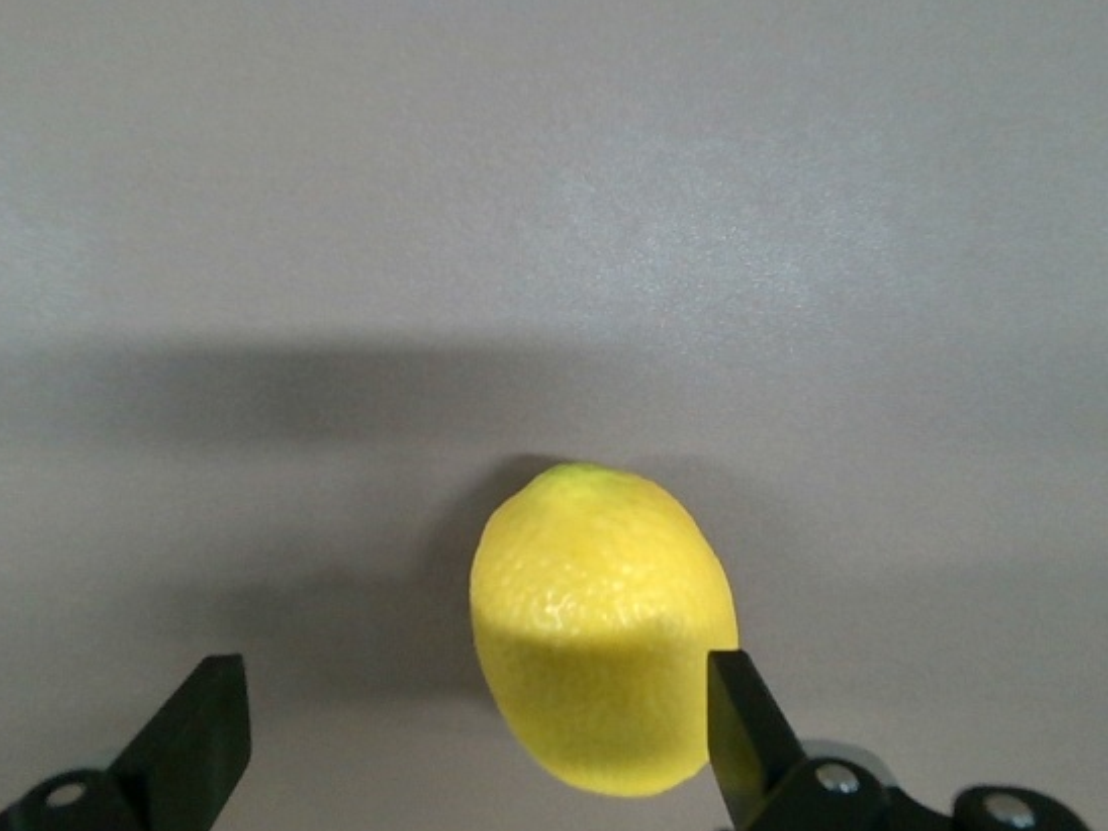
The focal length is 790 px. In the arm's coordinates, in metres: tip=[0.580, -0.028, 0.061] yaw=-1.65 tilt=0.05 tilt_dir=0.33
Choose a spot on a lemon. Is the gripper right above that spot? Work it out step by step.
Lemon: pixel (603, 652)
Where the gripper would land: (485, 627)
Gap right in the picture ≈ 0.027 m
Gap up in the picture ≈ 0.000 m
Picture right, in the arm's axes = (cos(yaw), sin(yaw)) = (cos(-1.65), sin(-1.65)) = (-0.079, -0.997)
Picture up, in the arm's axes = (-sin(yaw), cos(yaw)) = (0.997, -0.079)
Move = gap right × picture right + gap up × picture up = 0.027 × (-0.079, -0.997) + 0.000 × (0.997, -0.079) = (-0.002, -0.027) m
Target = tip + move = (0.580, -0.028) + (-0.002, -0.027) = (0.578, -0.055) m
Distance to move = √((-0.002)² + (-0.027)²) = 0.027 m
Lined up (within 0.02 m)? 0.027 ≥ 0.02, so no
